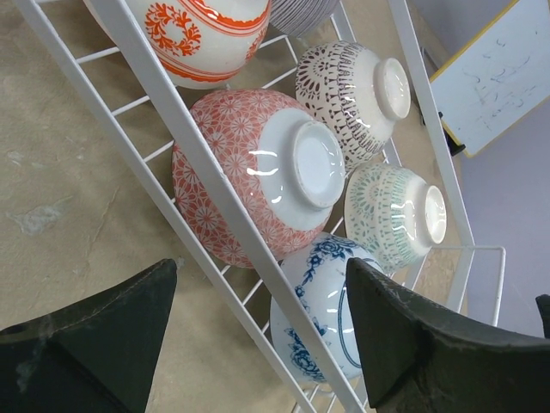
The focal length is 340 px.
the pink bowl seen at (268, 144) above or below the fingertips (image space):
above
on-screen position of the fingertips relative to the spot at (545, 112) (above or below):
below
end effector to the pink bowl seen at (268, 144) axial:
5.2 cm
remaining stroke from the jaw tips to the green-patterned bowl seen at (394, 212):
9.7 cm
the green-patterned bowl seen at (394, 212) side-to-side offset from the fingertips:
right 10.1 cm
